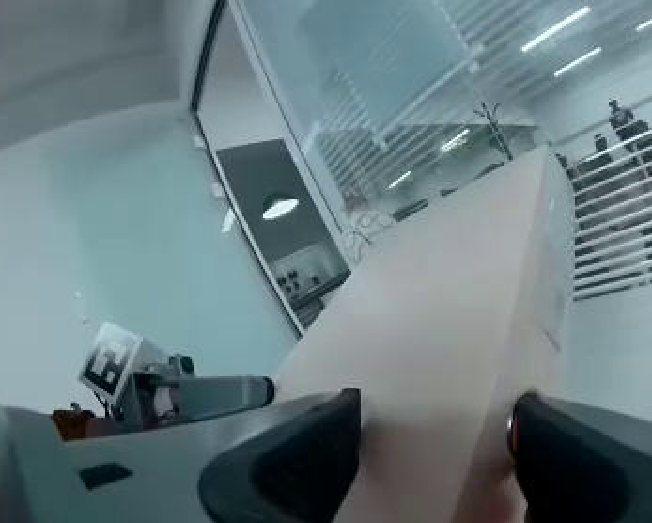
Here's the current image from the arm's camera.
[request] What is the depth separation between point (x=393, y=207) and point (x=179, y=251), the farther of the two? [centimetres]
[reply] It's 87.5 centimetres farther away.
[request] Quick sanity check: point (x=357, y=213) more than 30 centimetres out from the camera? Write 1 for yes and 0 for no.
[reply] 1
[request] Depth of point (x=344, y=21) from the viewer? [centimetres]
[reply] I'd say 60.2 centimetres.
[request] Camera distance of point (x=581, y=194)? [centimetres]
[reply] I'd say 32.9 centimetres.
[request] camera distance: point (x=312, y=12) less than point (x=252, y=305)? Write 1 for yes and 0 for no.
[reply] 1
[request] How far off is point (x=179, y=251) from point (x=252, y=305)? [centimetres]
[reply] roughly 48.8 centimetres
